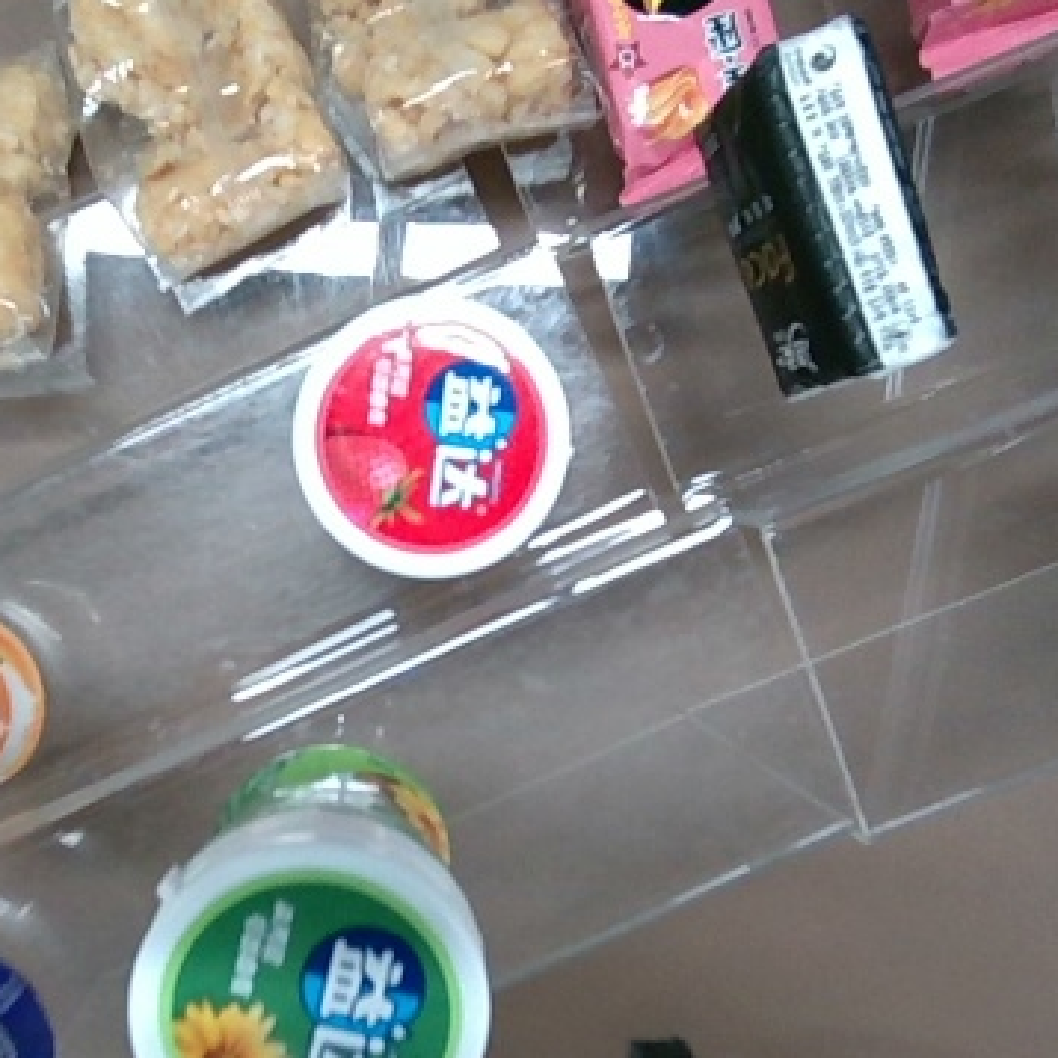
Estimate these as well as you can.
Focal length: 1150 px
Q1. The black packet at (801, 143) width?
A1. about 4.5 centimeters

Q2. What is the true length of the black packet at (801, 143), not its size in pixels?
A2. about 7.3 centimeters

Q3. i need the depth for the black packet at (801, 143)
A3. about 24.4 centimeters

